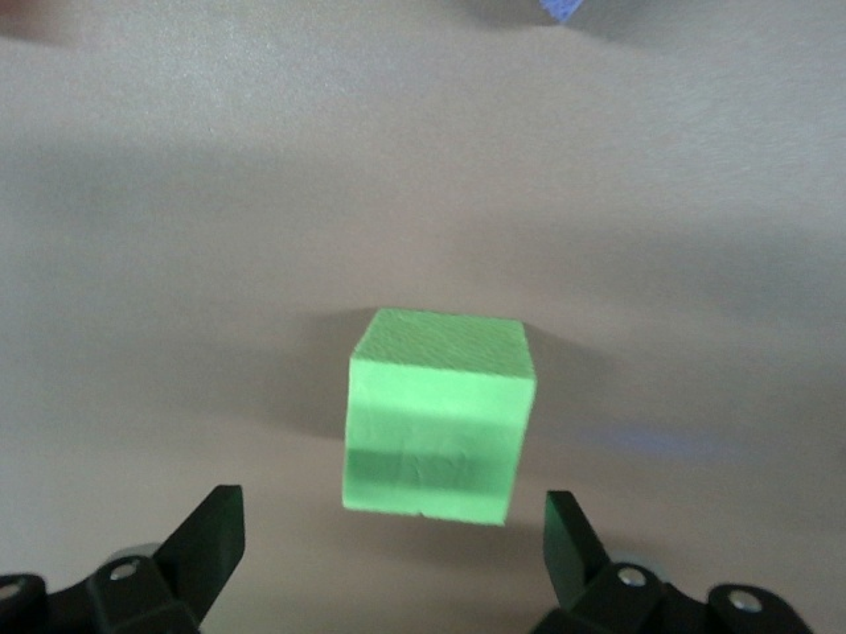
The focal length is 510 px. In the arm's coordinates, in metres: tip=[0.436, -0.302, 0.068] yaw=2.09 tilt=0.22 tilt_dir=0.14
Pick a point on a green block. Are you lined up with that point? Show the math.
Green block: pixel (442, 383)
Spot straight below the gripper: (402, 482)
Error right in the image ≈ 0.015 m
Error up in the image ≈ 0.039 m
Image right, in the arm's axes = (cos(yaw), sin(yaw)) = (cos(2.09), sin(2.09)) = (-0.496, 0.868)
Image up, in the arm's axes = (-sin(yaw), cos(yaw)) = (-0.868, -0.496)
Move = error right · image right + error up · image up = 0.015 · (-0.496, 0.868) + 0.039 · (-0.868, -0.496) = (-0.041, -0.006) m
New position = tip + move = (0.436, -0.302) + (-0.041, -0.006) = (0.395, -0.308) m
Distance to move = √((-0.041)² + (-0.006)²) = 0.041 m
Lined up (within 0.02 m)? 0.041 ≥ 0.02, so no
